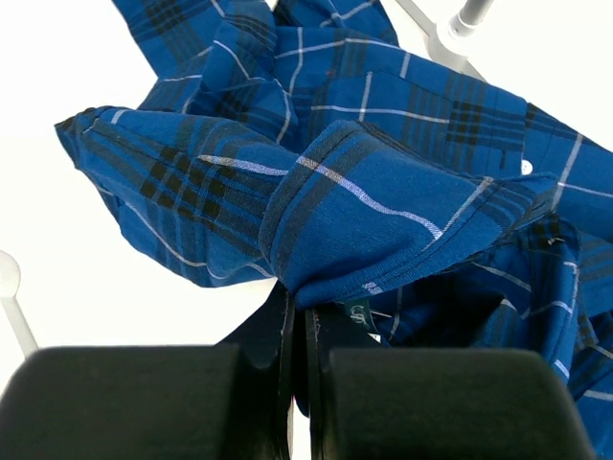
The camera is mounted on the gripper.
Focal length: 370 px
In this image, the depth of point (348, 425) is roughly 3.1cm.
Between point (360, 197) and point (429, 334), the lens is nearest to point (360, 197).
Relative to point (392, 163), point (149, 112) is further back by 4.5cm.
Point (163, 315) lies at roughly 33.9cm from the camera.
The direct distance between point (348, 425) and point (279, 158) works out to 11.2cm.
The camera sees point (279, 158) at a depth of 13.4cm.
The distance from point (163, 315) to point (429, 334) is 23.1cm.
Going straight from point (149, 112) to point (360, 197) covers 10.7cm.
